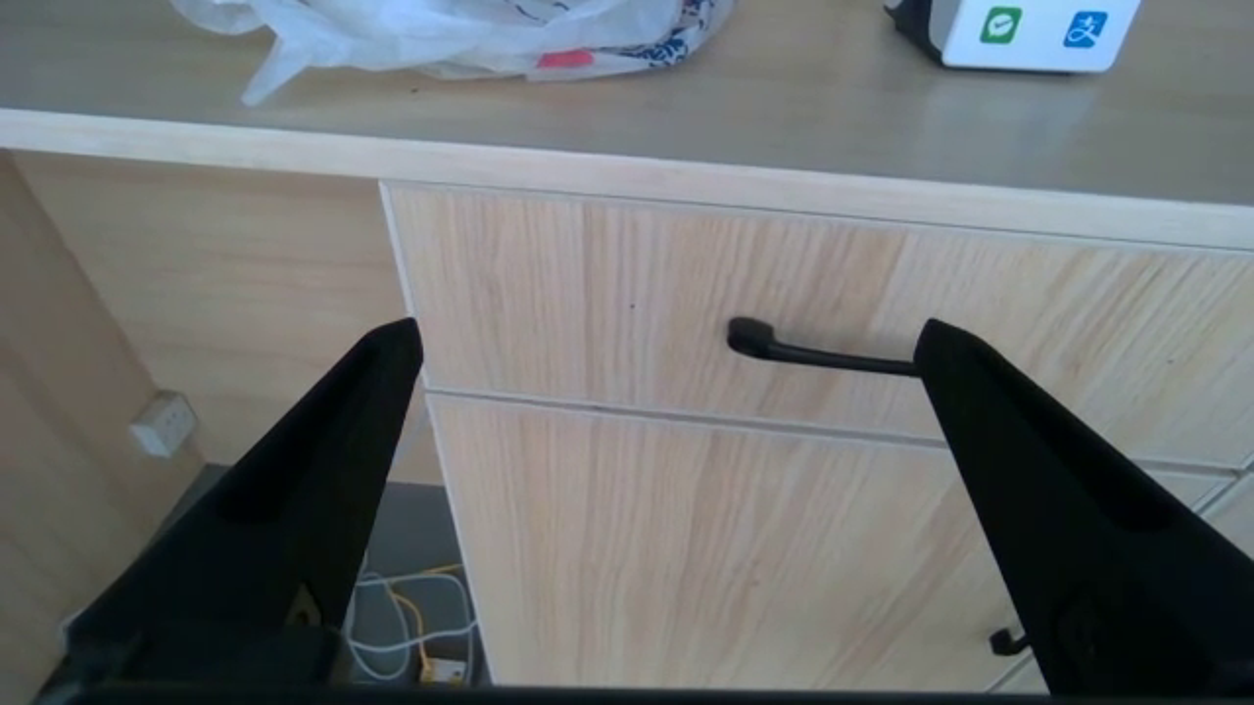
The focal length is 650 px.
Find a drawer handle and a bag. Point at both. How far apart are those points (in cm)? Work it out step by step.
Drawer handle: at (751, 333), depth: about 30.8 cm
Bag: at (545, 40), depth: about 28.4 cm
Difference in the image plane: about 15.8 cm
Depth difference = 30.8 - 28.4 = 2.4 cm
Total distance = sqrt(difference in the image plane^2 + depth difference^2) = sqrt(15.8^2 + 2.4^2) = 16.0 cm
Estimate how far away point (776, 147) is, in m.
0.275
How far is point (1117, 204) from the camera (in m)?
0.256
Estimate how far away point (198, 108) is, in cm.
27.9
